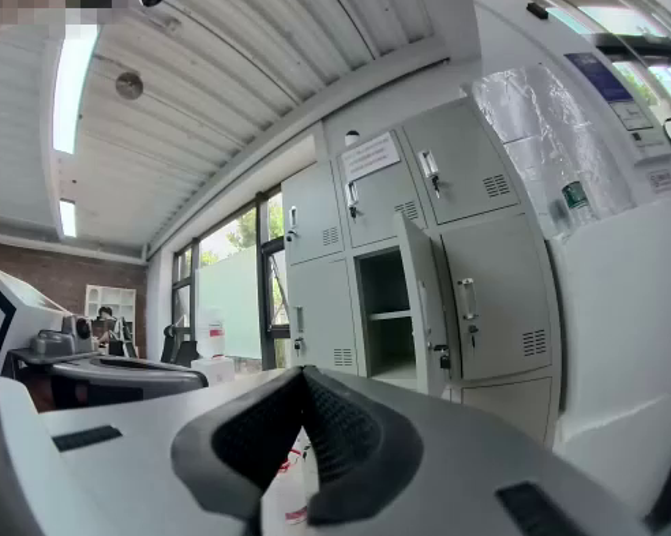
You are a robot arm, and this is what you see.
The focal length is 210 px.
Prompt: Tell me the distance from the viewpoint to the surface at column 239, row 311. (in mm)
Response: 2133

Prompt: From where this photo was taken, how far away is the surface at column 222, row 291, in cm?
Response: 233.0

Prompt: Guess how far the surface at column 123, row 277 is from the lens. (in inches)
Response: 109.9

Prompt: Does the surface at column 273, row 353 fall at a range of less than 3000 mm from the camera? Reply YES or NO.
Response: YES

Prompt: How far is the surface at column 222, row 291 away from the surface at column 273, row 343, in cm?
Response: 100.0

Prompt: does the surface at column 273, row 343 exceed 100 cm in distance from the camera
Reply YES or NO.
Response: YES

